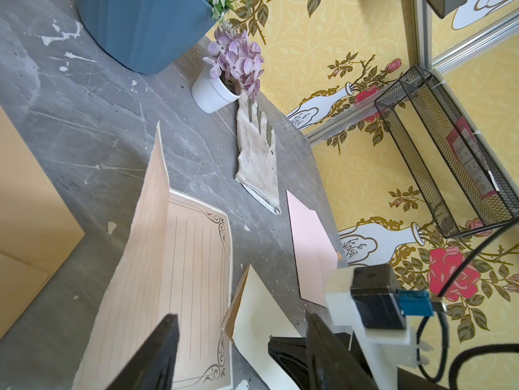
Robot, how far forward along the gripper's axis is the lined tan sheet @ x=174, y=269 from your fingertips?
Around 0.110 m.

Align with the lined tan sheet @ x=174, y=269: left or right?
Left.

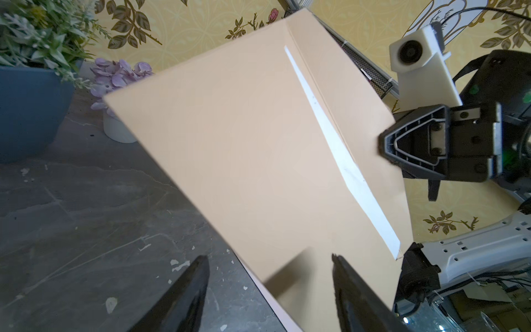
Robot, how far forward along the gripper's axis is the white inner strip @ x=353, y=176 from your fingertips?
Around 0.062 m.

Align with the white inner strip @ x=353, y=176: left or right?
Right.

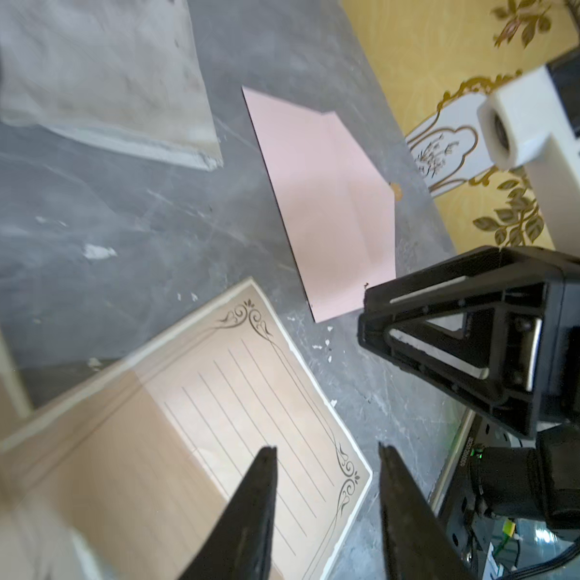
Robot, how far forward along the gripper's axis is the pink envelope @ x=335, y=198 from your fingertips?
Around 0.294 m.

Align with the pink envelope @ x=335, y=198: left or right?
Right.

